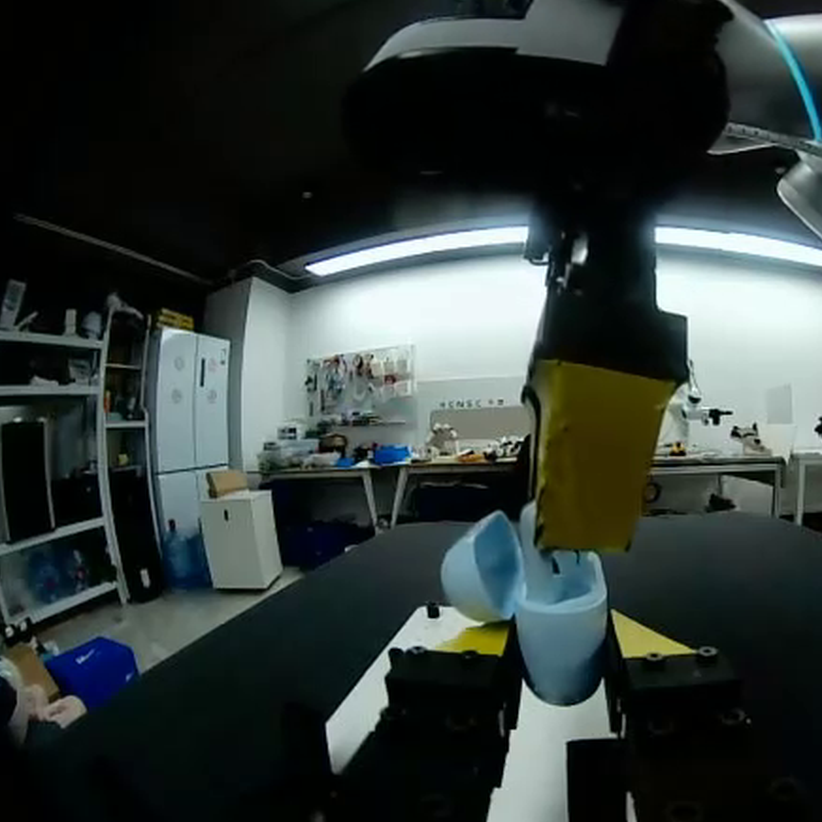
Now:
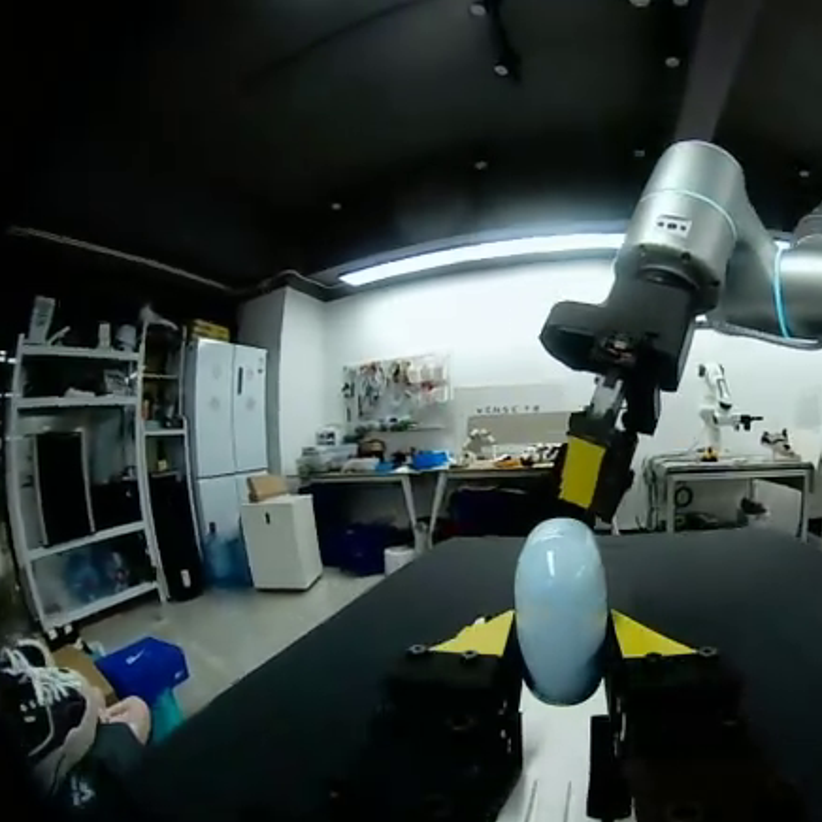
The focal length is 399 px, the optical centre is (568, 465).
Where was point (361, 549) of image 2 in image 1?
[320, 548]
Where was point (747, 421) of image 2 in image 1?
[716, 415]
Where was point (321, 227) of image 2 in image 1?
[290, 216]
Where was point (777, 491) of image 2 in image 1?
[747, 486]
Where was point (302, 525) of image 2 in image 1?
[261, 522]
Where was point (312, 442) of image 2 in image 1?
[273, 436]
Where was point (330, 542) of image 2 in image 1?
[290, 540]
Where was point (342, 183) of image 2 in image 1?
[313, 171]
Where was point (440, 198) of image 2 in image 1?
[410, 188]
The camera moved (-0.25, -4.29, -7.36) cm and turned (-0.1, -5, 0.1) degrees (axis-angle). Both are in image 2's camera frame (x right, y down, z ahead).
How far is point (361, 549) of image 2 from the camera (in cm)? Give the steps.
Same point in image 1: (320, 548)
Lens distortion: too large to triangulate
Estimated depth ~ 263.1 cm
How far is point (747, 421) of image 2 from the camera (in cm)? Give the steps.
Same point in image 1: (716, 415)
Lens distortion: too large to triangulate
Estimated depth ~ 255.7 cm
